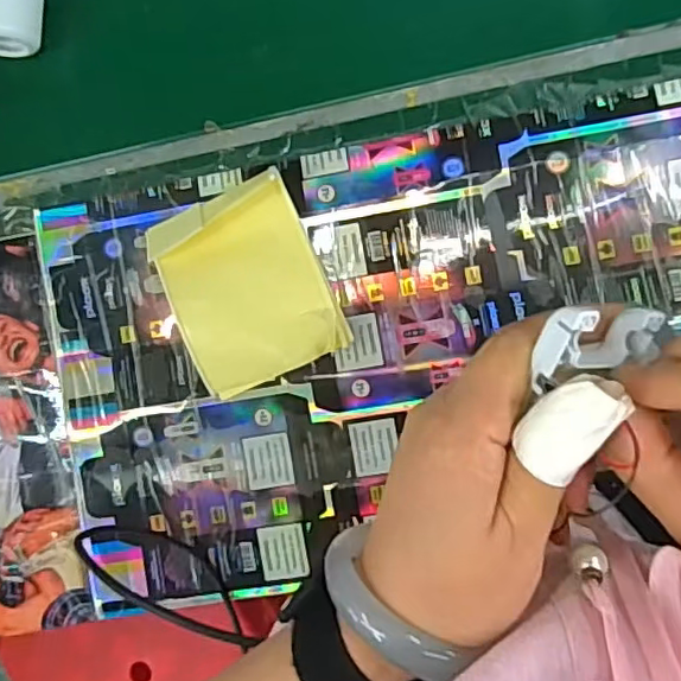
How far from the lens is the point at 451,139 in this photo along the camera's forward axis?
1.635ft

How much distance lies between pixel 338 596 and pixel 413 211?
317 mm

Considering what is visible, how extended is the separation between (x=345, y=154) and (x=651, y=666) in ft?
1.251

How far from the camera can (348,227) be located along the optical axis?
0.507 meters

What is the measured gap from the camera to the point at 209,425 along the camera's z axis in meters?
0.522

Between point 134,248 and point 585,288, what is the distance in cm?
33.6

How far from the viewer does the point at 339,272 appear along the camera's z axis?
51.1cm

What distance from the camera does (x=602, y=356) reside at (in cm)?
24.2

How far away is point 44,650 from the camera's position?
0.755m

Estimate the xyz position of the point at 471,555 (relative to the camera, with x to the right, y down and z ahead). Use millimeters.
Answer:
(41, 67, 223)

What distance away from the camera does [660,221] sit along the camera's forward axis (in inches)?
19.63

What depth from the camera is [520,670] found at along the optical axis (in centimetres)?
22.2

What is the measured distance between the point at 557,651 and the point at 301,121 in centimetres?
40.2

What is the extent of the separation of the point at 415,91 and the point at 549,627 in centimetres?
39.0

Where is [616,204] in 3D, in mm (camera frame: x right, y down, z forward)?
(197, -98, 500)

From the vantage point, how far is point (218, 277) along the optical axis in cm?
49.6

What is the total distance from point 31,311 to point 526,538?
43.4 centimetres

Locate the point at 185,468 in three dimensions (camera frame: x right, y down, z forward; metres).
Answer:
(-0.119, 0.097, 0.526)
